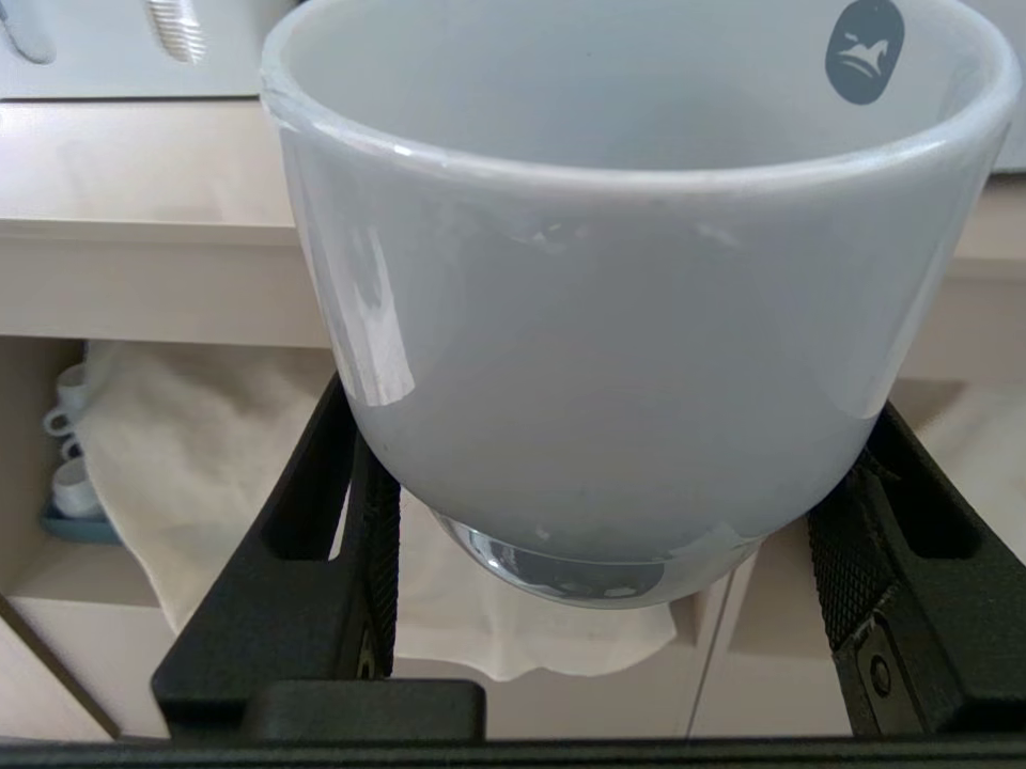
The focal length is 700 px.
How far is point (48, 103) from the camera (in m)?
0.65
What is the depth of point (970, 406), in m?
0.62
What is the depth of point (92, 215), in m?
0.46
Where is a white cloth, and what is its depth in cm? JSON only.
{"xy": [200, 409], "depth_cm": 77.3}
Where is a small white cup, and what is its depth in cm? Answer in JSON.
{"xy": [72, 489], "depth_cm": 82.1}
